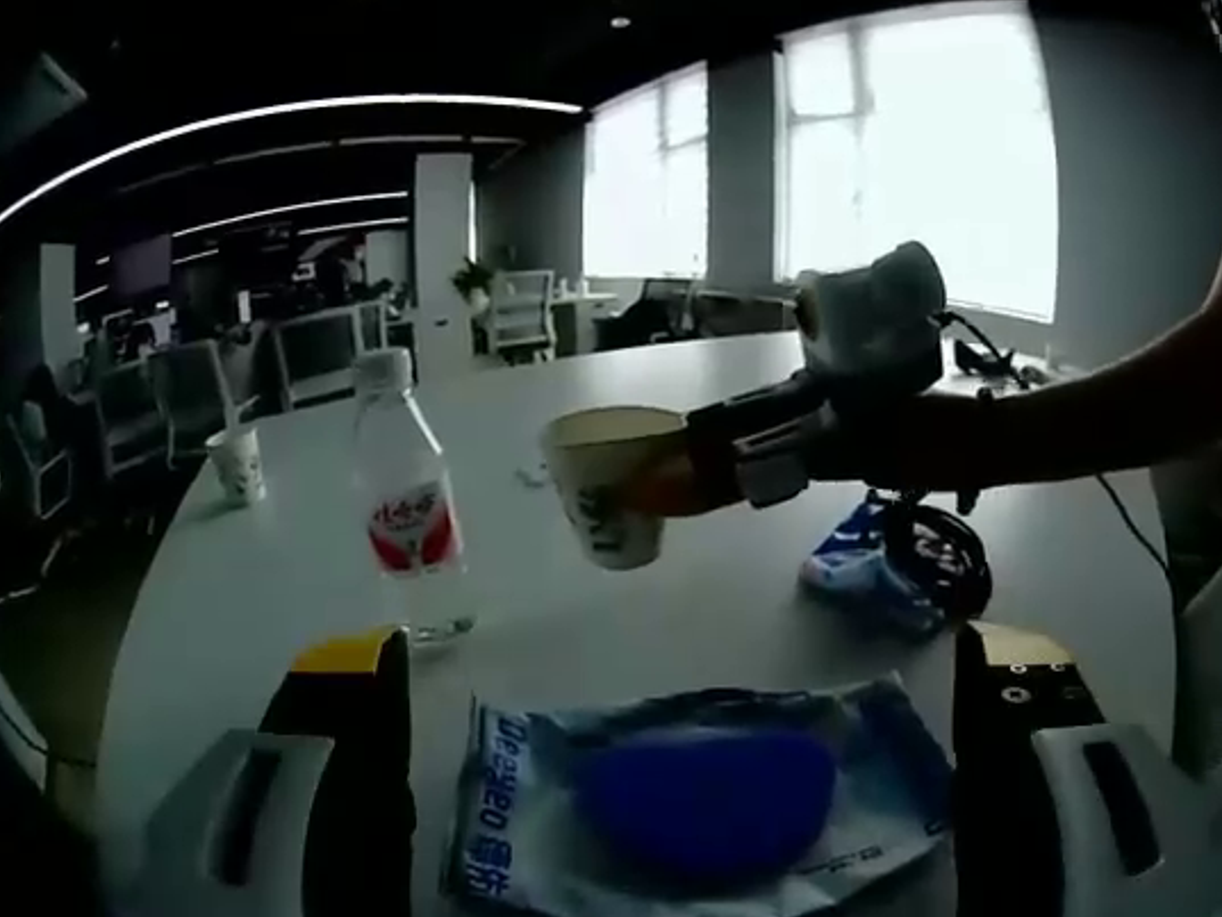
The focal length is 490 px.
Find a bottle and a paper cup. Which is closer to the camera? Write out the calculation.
Bottle: pixel (403, 483), depth ≈ 21.4 cm
Paper cup: pixel (597, 449), depth ≈ 24.2 cm
Comparison: 21.4 < 24.2
Answer: bottle
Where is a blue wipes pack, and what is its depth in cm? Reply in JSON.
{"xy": [713, 808], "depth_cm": 15.2}
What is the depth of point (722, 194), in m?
3.060
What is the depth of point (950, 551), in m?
0.334
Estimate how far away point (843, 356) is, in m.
0.219
